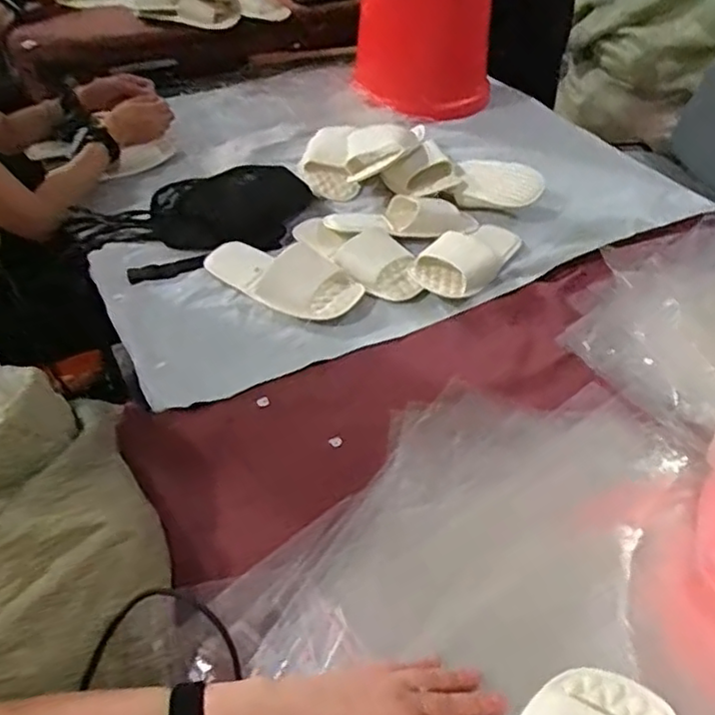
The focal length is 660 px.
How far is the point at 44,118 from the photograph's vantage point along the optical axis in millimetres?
1223

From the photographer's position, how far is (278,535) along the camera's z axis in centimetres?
63.6

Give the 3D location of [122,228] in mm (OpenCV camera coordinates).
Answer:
(-361, -198, 1015)

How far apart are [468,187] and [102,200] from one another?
2.109ft

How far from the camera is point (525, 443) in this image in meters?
0.69

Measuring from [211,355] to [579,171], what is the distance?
2.700 ft

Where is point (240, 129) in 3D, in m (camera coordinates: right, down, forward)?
(-0.230, -0.450, 1.303)

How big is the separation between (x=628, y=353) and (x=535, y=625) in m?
0.39

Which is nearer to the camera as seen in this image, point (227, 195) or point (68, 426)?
point (68, 426)

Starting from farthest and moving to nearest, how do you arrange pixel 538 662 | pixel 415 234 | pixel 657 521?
pixel 415 234
pixel 657 521
pixel 538 662

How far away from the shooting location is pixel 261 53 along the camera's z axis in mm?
1570

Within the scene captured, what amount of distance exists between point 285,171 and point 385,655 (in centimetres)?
81.8

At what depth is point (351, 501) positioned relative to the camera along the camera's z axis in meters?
0.66

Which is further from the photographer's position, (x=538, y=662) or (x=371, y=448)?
(x=371, y=448)

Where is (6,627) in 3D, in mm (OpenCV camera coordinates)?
(-248, 191, 466)

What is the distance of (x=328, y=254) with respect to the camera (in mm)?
953

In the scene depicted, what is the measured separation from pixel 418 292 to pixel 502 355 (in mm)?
165

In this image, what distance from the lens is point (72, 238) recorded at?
103.0 cm

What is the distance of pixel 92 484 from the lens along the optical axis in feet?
1.94

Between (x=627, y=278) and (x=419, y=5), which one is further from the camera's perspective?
(x=419, y=5)

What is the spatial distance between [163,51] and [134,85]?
1.037ft

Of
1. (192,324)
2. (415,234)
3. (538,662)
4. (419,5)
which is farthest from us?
(419,5)

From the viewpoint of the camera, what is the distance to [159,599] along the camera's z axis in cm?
54.4
